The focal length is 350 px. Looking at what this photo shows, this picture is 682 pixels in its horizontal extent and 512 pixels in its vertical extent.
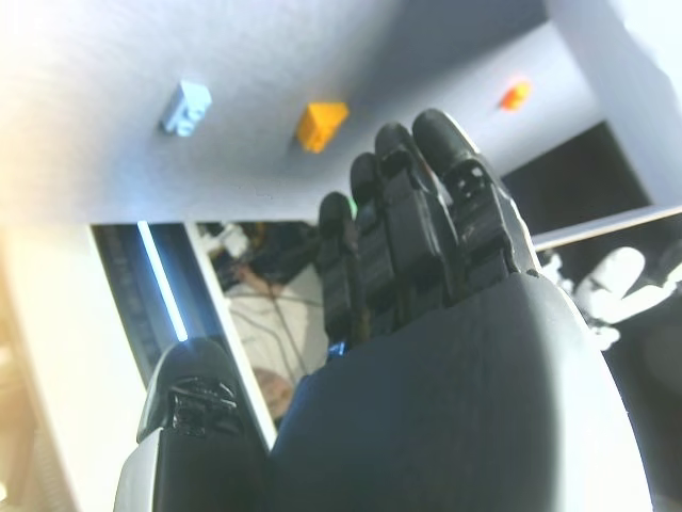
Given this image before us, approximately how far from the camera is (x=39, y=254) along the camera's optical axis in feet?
1.340

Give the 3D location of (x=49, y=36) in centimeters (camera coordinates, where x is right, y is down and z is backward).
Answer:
(-12.9, -9.7, -13.9)

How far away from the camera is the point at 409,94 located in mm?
294

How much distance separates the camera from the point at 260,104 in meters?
0.233

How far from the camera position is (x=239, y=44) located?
0.596 feet

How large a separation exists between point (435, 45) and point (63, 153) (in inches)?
9.69

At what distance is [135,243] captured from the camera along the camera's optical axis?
1.665 feet

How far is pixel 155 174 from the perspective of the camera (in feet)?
0.844

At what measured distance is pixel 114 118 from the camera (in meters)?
0.194

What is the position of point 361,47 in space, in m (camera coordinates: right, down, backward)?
(-0.002, -0.141, -0.220)

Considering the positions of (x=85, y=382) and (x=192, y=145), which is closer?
(x=192, y=145)

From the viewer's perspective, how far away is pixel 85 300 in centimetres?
42.8

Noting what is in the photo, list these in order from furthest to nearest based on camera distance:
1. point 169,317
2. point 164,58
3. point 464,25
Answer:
point 169,317
point 464,25
point 164,58

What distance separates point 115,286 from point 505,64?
52.1cm

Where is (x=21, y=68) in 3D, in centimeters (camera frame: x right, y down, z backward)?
(-14.8, -8.8, -14.5)

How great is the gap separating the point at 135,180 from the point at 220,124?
0.080 metres

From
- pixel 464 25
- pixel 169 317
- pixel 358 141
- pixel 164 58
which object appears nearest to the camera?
pixel 164 58

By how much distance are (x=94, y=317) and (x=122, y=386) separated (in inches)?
3.62

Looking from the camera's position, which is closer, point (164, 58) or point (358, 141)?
point (164, 58)

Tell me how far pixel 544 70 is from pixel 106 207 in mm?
417

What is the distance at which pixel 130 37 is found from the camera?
0.506 feet

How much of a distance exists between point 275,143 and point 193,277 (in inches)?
14.43

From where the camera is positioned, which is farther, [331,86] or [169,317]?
[169,317]
